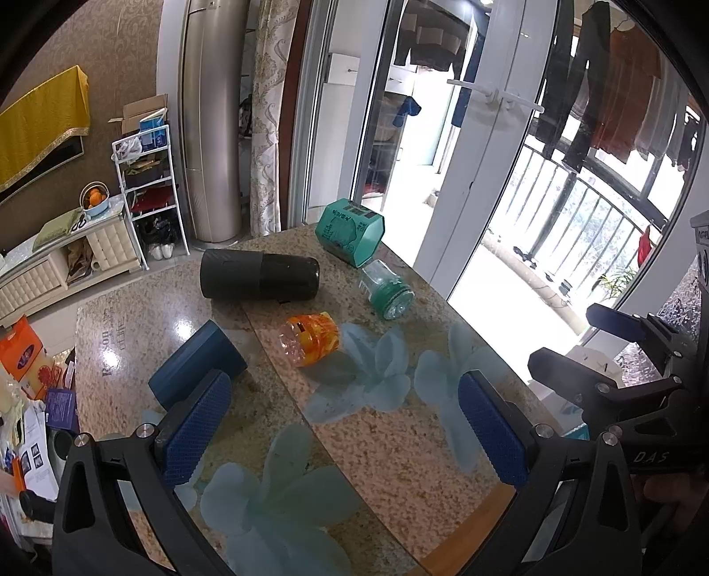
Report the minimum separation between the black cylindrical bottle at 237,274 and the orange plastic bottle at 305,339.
~6.2 cm
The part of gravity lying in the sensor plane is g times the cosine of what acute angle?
~44°
